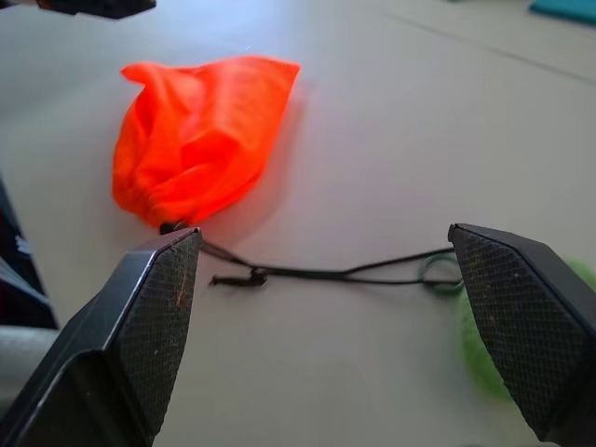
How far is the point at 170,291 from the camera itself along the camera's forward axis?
78mm

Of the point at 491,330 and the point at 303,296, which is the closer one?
the point at 491,330

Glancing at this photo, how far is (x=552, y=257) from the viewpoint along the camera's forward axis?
72 mm

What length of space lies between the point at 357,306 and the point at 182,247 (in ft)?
0.377

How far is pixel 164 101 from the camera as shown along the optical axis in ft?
0.820

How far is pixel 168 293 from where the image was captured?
7.6 cm

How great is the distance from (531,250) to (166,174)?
0.641 ft

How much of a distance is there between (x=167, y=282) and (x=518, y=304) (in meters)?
0.071

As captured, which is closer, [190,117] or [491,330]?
[491,330]

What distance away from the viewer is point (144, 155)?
223 millimetres

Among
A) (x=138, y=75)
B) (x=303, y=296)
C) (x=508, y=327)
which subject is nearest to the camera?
(x=508, y=327)

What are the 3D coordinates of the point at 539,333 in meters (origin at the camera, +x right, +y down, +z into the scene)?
(0.045, 0.020, 0.066)

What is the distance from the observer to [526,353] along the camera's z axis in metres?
0.069

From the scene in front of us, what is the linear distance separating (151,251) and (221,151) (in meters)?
0.161

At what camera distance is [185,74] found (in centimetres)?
29.4

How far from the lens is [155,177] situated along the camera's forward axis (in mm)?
219

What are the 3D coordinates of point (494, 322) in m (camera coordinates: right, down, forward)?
(0.043, 0.021, 0.079)

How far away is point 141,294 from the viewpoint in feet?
0.215

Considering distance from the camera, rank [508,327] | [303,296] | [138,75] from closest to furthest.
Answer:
[508,327]
[303,296]
[138,75]

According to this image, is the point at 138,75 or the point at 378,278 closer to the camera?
the point at 378,278

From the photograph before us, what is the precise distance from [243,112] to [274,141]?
0.125 ft

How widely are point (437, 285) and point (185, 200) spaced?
14.5 cm

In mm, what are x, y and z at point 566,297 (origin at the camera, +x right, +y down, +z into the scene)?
(47, 13, 62)
